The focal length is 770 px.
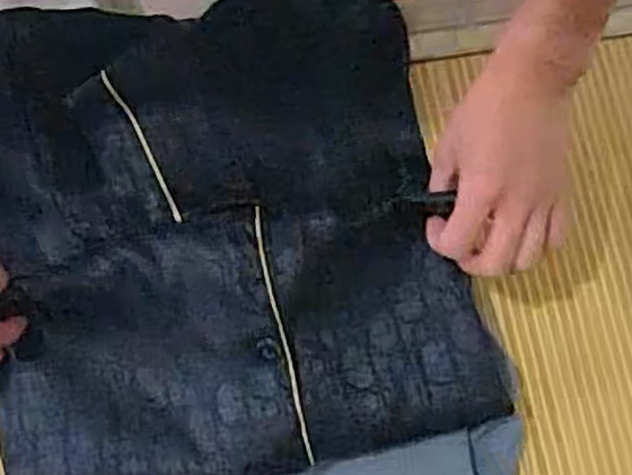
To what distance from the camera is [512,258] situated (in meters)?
0.492

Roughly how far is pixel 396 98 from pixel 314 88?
2.52 inches

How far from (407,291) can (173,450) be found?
0.189 m

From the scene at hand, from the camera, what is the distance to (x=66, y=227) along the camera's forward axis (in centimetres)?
55.3

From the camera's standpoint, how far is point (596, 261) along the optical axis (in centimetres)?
60.6

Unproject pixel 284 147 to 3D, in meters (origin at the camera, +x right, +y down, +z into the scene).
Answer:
(-0.024, -0.067, 0.584)

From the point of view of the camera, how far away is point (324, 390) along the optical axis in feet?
1.632

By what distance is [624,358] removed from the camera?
0.594m

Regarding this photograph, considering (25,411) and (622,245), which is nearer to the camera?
(25,411)

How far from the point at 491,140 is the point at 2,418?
36.6cm

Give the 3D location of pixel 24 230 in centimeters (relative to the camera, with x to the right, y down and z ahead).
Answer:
(-21.2, -0.5, 54.7)

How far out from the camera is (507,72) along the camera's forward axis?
18.60 inches

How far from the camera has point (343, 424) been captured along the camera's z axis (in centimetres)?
50.0

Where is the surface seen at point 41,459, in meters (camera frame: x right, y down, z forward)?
(-0.182, 0.147, 0.494)

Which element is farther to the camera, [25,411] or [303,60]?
[303,60]

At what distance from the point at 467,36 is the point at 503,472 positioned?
0.329m

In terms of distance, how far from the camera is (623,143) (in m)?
0.632

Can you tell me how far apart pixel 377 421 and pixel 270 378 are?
8.0 cm

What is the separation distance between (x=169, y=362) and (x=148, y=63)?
0.757 ft

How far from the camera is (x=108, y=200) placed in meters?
0.556

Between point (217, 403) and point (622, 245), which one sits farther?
point (622, 245)
